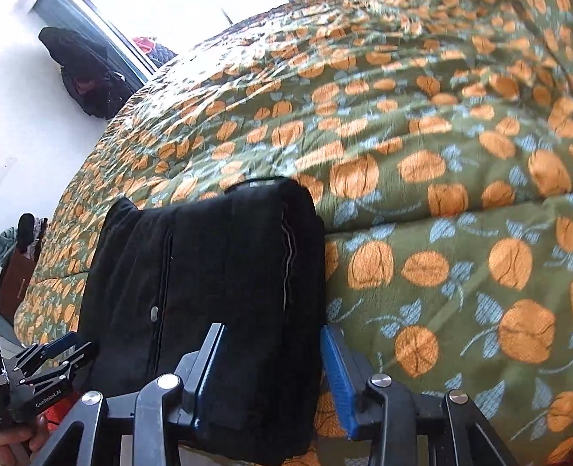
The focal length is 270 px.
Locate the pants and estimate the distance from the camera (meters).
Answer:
(224,292), 0.146 meters

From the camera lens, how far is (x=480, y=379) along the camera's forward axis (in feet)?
0.331

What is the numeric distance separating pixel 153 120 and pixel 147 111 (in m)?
0.210

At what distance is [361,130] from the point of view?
10.39 inches

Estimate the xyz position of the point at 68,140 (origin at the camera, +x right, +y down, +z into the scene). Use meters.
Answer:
(-1.889, -0.895, 1.678)

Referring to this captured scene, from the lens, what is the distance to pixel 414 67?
296 millimetres

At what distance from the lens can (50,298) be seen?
39.9 cm

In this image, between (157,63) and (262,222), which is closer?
(262,222)

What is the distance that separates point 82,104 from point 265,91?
2.521 metres

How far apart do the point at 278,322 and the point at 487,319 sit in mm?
123

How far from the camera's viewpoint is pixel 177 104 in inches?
24.18

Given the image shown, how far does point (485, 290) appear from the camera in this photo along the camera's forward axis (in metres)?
0.127

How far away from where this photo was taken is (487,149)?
171 millimetres

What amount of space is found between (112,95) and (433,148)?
2.683 metres

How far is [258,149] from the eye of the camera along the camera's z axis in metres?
0.336

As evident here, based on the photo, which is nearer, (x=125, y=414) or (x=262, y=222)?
(x=125, y=414)

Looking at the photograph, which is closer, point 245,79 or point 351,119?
point 351,119

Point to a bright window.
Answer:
(181, 2)

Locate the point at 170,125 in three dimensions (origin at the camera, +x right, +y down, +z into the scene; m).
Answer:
(-0.249, -0.245, 0.519)
